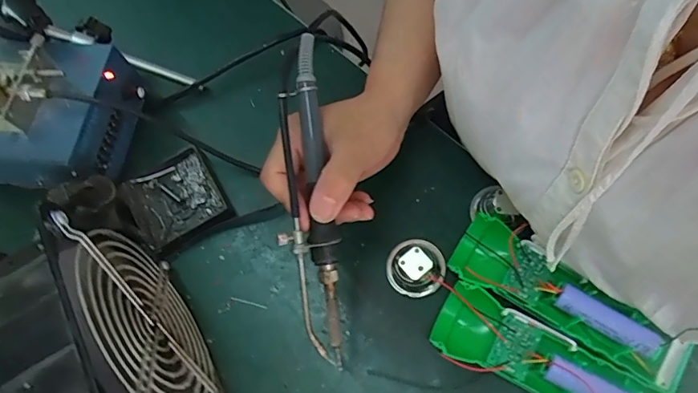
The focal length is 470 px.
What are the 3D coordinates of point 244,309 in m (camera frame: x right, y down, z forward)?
(-0.082, 0.089, 0.365)

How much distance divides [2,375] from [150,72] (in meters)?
0.27

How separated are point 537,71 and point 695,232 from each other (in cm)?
10.9

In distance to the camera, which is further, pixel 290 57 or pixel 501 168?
pixel 290 57

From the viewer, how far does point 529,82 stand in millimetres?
257

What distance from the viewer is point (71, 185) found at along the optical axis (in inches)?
12.92

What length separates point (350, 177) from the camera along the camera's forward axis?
28.5cm

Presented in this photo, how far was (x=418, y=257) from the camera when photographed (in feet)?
1.11

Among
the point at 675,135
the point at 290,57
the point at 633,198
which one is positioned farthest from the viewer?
the point at 290,57

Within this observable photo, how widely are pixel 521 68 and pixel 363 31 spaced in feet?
4.10

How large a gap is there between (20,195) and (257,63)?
23.8 cm

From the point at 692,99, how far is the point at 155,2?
0.61m

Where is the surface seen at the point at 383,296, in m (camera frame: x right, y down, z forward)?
(0.026, 0.078, 0.362)

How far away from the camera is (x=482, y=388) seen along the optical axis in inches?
12.79

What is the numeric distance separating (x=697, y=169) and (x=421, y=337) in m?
0.21

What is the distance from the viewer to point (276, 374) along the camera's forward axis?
0.35 meters

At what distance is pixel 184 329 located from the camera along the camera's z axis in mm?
331

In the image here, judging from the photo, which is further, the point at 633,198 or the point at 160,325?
the point at 160,325

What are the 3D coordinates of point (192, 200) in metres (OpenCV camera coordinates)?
(-0.133, 0.004, 0.394)

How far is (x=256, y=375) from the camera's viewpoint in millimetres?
347

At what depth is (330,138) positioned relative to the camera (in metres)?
0.30

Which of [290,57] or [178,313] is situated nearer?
[178,313]

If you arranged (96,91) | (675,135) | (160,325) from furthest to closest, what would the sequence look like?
(96,91), (160,325), (675,135)
